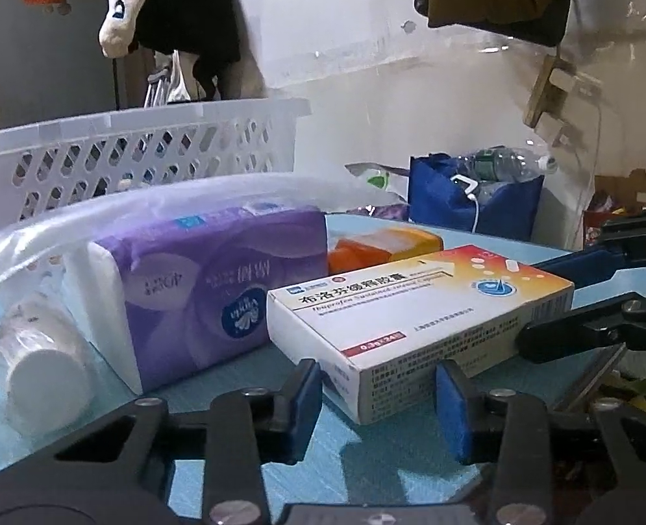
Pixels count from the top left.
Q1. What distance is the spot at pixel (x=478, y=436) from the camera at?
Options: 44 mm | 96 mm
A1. 96 mm

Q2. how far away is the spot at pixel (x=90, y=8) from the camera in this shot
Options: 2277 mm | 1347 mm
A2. 2277 mm

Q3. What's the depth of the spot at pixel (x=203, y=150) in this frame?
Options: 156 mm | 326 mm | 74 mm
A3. 326 mm

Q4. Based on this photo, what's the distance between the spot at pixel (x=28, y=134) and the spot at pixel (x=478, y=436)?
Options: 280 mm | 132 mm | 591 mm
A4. 280 mm

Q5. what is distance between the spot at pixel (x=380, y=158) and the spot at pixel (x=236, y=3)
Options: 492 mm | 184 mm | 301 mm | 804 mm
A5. 804 mm

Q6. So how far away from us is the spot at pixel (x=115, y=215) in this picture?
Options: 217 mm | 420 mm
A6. 217 mm

